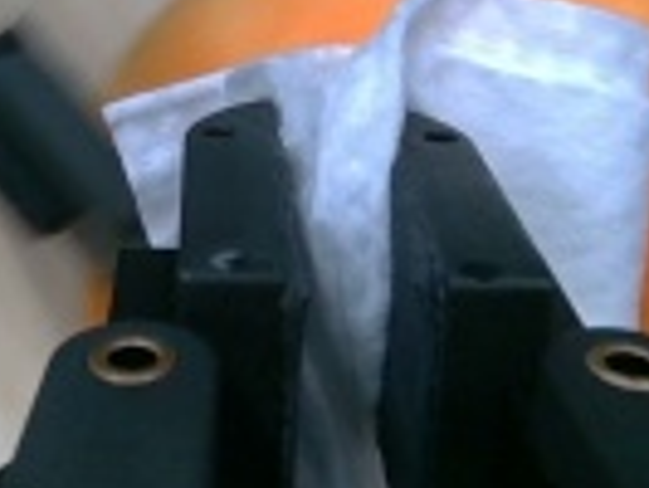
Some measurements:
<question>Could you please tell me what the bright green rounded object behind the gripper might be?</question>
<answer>The rounded object behind the gripper is actually orange rather than green, and I can't tell exactly what it is.</answer>
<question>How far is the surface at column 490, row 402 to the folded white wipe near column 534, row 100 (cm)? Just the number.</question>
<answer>4.0</answer>
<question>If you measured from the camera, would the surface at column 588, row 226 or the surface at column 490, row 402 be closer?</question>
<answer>surface at column 490, row 402</answer>
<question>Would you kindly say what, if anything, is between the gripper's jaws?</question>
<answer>The gripper's jaws are holding a piece of soft white, cloth-like material.</answer>
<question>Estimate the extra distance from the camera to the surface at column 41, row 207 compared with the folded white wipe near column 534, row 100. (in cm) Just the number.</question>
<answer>2.3</answer>
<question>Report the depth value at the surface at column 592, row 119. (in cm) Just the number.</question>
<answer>10.4</answer>
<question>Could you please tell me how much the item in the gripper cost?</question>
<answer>I'm sorry, but I can't tell its price from the photo.</answer>
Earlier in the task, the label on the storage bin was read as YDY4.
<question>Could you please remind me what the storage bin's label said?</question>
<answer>The storage bin's label was read as YDY4.</answer>
